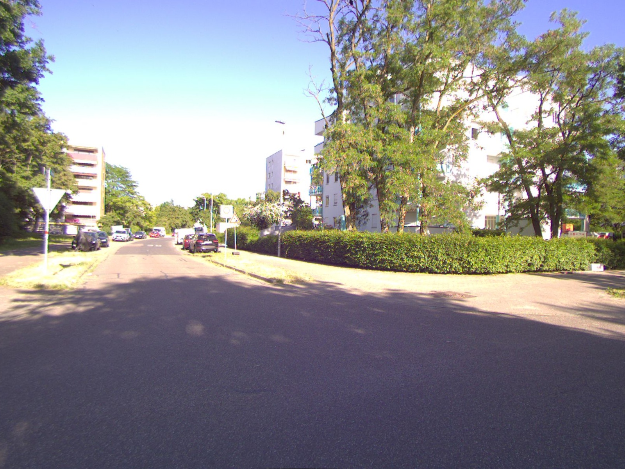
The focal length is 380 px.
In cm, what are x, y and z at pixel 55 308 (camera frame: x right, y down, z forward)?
(-508, 141, 746)

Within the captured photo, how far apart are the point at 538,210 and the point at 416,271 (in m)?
14.9

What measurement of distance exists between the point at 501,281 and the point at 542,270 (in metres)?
5.35

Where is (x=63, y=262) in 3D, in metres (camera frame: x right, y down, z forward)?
(-10.39, 1.11, 15.77)

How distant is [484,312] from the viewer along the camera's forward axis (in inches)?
330

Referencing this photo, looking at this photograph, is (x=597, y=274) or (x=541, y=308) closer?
(x=541, y=308)

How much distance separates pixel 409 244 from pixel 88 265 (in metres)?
13.7

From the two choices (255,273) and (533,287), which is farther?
(255,273)

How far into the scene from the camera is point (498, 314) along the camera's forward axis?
8296 millimetres

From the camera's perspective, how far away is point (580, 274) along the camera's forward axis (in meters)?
16.2

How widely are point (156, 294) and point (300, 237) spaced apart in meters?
13.4

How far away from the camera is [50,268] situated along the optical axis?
13398mm

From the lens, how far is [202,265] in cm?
1792

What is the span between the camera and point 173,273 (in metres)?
13.7

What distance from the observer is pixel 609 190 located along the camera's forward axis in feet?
177

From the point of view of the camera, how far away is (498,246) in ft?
51.4

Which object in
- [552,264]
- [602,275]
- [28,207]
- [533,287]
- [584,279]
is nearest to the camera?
[533,287]

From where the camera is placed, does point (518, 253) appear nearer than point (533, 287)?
No

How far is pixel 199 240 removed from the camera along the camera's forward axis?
95.4 ft

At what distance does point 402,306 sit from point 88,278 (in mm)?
9965

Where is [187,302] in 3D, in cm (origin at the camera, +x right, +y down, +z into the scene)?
(-274, 144, 837)

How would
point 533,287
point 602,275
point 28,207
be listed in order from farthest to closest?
point 28,207
point 602,275
point 533,287

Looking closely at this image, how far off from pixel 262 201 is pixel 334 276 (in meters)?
49.0
